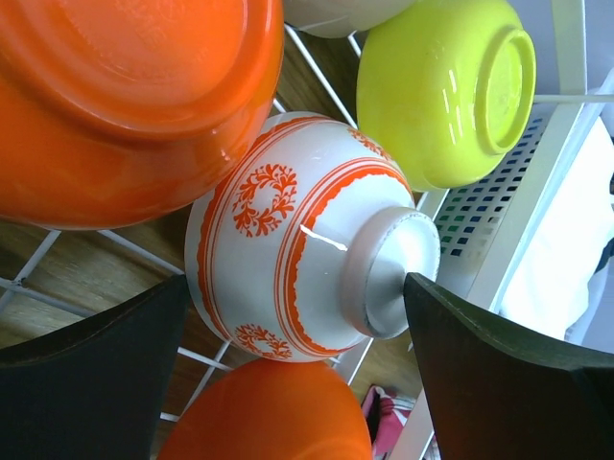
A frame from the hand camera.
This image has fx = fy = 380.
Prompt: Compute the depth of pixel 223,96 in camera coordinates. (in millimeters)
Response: about 77 millimeters

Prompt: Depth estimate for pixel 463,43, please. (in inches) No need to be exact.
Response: about 6 inches

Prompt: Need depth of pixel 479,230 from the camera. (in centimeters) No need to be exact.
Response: about 26 centimeters

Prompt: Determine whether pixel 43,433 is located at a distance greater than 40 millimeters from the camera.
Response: yes

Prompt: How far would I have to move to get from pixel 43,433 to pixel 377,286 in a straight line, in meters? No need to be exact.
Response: about 0.09 meters

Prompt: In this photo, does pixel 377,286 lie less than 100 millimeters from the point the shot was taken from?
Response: no

